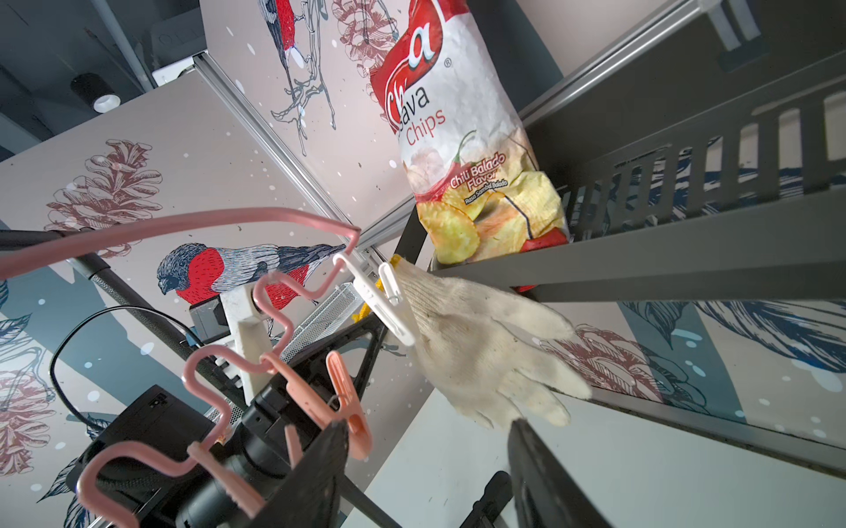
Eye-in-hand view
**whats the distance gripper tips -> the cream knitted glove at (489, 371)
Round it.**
16 cm.

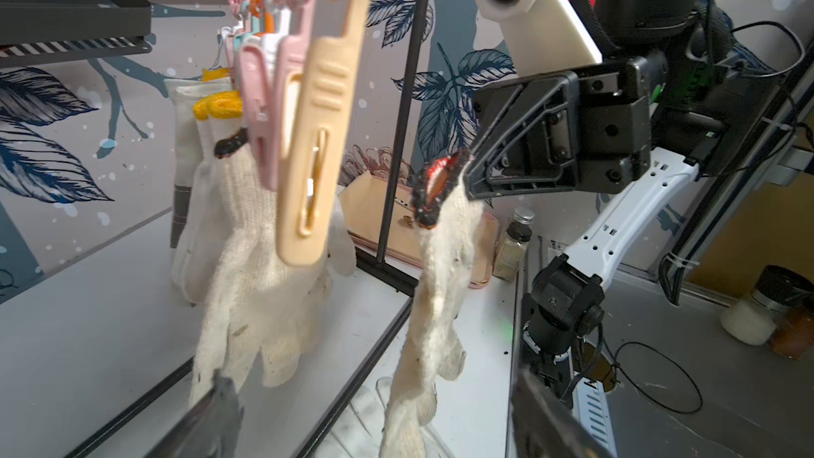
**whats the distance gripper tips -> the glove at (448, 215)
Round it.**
9 cm.

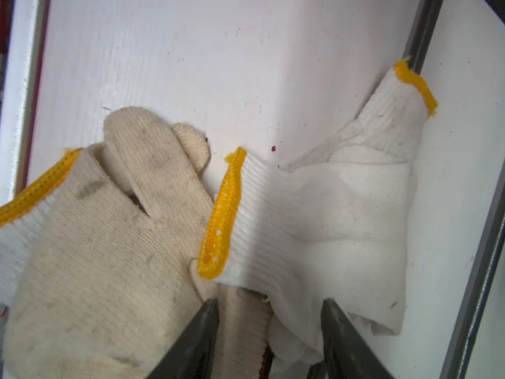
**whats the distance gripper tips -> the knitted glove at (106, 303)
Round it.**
7 cm.

